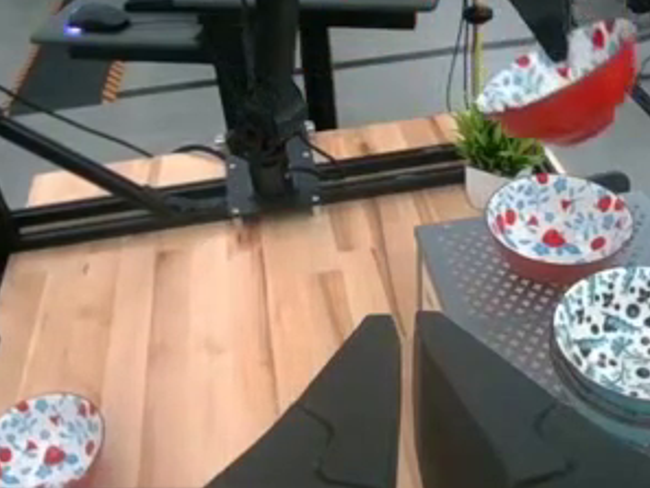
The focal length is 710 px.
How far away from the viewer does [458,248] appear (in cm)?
65.3

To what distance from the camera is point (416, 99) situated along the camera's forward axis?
2808 mm

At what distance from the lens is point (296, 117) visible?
88.4 centimetres

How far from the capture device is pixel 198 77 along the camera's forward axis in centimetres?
312.0

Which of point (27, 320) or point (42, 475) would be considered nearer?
point (42, 475)

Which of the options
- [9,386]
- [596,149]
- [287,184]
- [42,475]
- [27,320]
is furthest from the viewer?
[596,149]

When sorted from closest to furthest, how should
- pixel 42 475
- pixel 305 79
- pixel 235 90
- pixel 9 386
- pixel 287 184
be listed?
pixel 42 475 → pixel 9 386 → pixel 287 184 → pixel 235 90 → pixel 305 79

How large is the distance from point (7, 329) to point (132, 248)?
0.589 feet

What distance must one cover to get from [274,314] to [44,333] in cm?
26.8

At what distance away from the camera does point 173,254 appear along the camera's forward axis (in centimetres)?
91.8

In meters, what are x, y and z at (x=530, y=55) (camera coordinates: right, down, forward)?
(0.161, -0.148, 0.549)

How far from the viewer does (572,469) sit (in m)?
0.062

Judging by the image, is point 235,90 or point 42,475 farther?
point 235,90

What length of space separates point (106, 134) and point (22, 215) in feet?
6.342

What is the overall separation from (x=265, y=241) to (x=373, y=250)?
5.51 inches

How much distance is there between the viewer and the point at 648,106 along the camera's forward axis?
2637 millimetres

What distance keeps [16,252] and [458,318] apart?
63.5 centimetres

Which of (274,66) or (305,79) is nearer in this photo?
(274,66)

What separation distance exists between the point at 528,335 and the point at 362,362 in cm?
51.1

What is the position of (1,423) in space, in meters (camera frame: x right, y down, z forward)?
(-0.305, 0.169, 0.678)

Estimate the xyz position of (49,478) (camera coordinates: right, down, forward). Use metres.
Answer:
(-0.259, 0.220, 0.677)

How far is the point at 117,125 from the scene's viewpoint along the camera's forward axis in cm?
285.8

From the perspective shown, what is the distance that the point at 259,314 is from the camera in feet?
2.715
